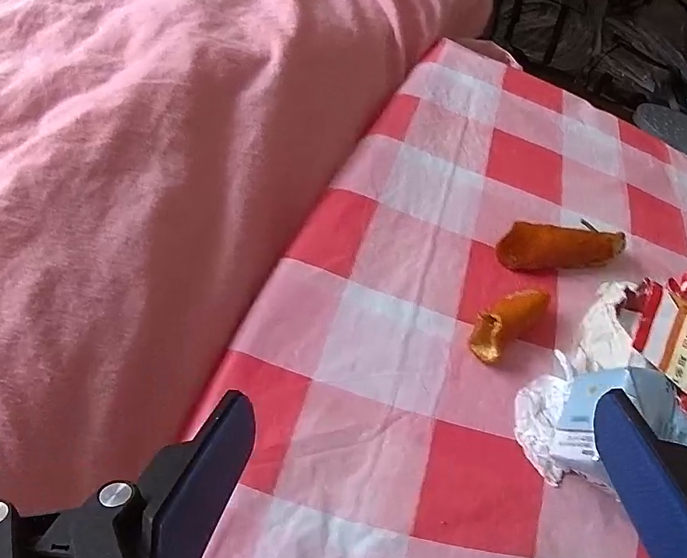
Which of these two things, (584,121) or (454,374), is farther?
(584,121)

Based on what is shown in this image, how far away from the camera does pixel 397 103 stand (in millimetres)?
318

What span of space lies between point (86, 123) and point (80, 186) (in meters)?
0.035

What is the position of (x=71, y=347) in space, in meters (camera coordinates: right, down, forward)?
(-0.107, 0.027, 0.164)

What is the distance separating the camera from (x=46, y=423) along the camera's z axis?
14.9 cm

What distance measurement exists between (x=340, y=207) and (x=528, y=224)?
104mm

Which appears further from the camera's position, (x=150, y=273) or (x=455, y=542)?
(x=150, y=273)

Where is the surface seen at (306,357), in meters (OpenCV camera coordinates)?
(-0.017, 0.034, 0.210)

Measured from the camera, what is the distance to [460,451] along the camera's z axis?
19.5 cm

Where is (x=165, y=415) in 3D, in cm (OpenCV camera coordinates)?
(-7.5, 5.5, 18.2)

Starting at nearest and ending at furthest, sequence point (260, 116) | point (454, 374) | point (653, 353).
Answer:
point (653, 353), point (454, 374), point (260, 116)

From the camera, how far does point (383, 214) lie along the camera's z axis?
0.859 feet

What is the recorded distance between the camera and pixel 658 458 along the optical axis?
0.074 meters

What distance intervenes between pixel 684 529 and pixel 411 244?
207 mm

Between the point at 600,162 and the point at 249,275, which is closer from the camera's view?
the point at 249,275

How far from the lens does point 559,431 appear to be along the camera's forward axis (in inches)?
7.58

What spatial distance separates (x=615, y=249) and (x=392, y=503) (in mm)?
199

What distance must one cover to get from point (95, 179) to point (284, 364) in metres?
0.119

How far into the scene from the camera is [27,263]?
0.166 m

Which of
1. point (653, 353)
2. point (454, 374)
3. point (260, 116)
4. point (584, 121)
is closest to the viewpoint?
point (653, 353)

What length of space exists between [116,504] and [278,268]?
0.169 m

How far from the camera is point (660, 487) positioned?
0.069m

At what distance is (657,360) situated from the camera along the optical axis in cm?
16.7
